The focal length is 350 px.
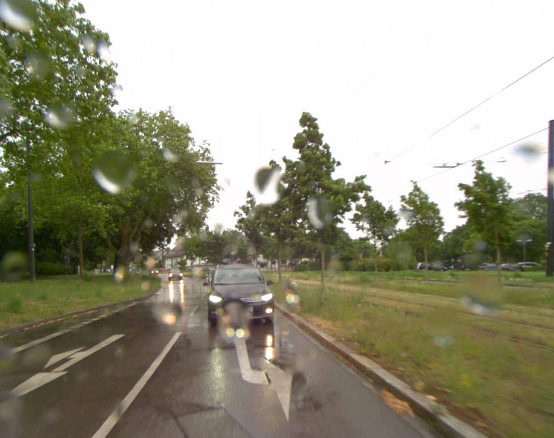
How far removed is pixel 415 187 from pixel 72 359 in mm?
21353

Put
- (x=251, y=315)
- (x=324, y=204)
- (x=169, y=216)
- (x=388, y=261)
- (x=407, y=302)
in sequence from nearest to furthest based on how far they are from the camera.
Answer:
(x=251, y=315) < (x=324, y=204) < (x=407, y=302) < (x=169, y=216) < (x=388, y=261)

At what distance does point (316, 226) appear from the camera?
35.8 ft

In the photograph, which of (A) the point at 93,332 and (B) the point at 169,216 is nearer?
(A) the point at 93,332

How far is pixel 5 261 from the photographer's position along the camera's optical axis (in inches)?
1069

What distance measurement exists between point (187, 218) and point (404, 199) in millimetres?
21566

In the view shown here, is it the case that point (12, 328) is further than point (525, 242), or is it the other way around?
point (525, 242)

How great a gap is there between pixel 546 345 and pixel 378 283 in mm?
17203

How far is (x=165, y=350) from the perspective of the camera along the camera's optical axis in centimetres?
656

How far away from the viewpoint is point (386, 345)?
5963 mm

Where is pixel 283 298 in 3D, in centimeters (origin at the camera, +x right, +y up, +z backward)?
(18, -303, -1306)

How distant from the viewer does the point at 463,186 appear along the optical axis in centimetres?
1815

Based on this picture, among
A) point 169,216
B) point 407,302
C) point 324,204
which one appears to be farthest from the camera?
point 169,216

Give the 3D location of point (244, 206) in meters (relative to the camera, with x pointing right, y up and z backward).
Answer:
(-2.62, 0.84, -26.67)

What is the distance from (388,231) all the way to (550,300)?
15416 millimetres

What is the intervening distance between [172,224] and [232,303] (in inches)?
1356

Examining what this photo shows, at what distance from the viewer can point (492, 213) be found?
1697 cm

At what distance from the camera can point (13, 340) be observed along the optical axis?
8014mm

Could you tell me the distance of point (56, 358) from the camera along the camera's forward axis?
6125mm

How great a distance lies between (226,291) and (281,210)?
10307 mm

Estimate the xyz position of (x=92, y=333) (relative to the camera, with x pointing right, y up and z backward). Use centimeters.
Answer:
(-495, -302, -846)

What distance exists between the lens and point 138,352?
6.47 m
